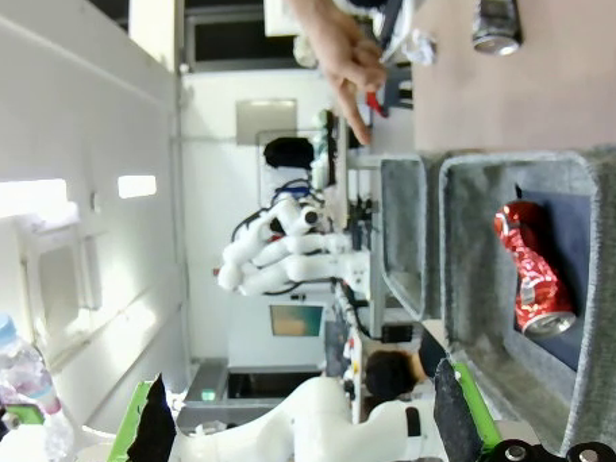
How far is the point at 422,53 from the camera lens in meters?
0.791

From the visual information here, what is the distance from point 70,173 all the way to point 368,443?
2952 millimetres

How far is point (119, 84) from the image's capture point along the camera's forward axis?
3945 mm

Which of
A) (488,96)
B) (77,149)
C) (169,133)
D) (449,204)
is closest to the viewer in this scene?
(449,204)

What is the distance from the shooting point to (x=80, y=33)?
3161mm

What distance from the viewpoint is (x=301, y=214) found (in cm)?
225.2

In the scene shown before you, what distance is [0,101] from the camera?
222.2 cm

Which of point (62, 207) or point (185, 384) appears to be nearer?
point (62, 207)

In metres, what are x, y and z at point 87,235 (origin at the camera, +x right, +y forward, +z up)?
(-1.564, 3.266, -0.022)

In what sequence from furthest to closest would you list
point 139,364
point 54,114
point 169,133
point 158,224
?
point 169,133 → point 158,224 → point 139,364 → point 54,114

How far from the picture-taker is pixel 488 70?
57.8 cm

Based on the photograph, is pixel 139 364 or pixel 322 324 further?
pixel 139 364

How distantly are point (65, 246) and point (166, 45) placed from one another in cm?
305.2

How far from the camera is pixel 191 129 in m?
5.465

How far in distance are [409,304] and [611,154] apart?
45.3 centimetres

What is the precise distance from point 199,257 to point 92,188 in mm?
2221

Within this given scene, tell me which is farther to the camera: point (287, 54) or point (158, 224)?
point (287, 54)

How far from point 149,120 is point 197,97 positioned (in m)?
0.886

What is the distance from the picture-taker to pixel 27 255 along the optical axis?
2.473 meters

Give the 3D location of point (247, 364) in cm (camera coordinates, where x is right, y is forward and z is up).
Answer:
(-63.1, 506.2, -140.5)

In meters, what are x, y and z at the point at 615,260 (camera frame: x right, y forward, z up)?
(0.190, 0.264, -0.016)

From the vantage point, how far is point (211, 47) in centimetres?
550.9

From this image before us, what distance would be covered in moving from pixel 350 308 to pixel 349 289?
0.139 metres
